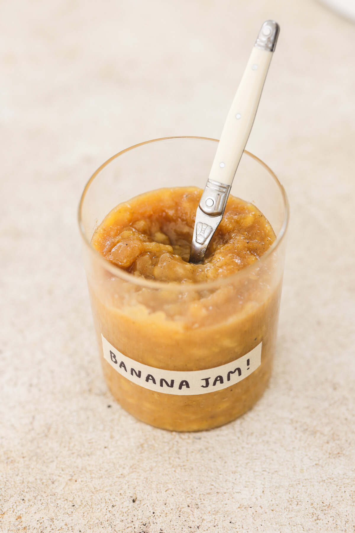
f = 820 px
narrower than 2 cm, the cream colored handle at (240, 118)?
Yep.
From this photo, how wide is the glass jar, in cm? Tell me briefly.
Around 7.6 cm across.
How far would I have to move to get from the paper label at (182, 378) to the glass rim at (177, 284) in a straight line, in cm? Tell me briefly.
3.8 cm
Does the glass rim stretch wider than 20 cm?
Nope.
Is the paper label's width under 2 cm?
Yep.
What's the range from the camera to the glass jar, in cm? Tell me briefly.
30.8 cm from the camera.
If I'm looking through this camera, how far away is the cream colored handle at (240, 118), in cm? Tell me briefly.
30.9 cm or so.
